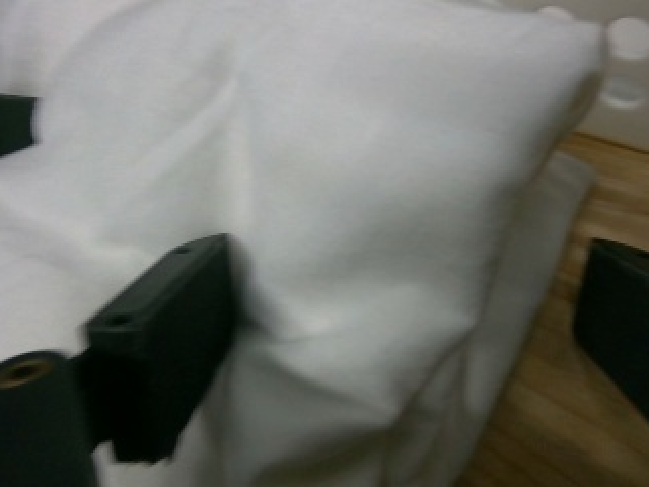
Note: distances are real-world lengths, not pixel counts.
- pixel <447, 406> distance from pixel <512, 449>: 1.0 inches
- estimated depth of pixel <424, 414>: 3.1 inches
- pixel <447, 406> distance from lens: 3.2 inches
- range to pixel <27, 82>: 6.7 inches
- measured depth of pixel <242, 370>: 3.5 inches
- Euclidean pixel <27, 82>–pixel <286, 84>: 5.1 inches
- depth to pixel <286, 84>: 3.7 inches
